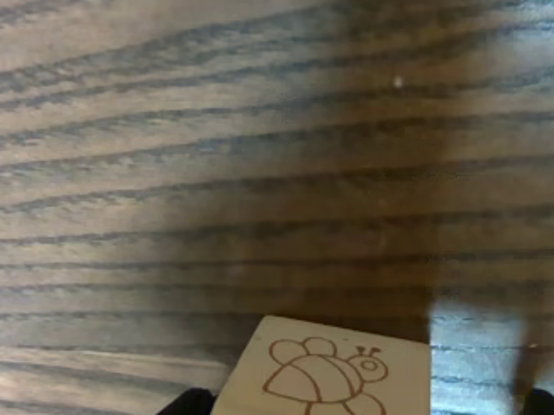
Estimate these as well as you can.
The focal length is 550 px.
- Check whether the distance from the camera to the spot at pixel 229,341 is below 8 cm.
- No.
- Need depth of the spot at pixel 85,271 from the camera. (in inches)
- 4.4 in.
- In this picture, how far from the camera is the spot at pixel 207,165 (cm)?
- 9.7 cm.
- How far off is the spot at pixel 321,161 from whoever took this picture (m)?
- 0.091 m.
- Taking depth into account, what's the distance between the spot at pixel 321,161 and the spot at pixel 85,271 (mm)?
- 52 mm.
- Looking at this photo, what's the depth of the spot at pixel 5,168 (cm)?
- 11.0 cm.
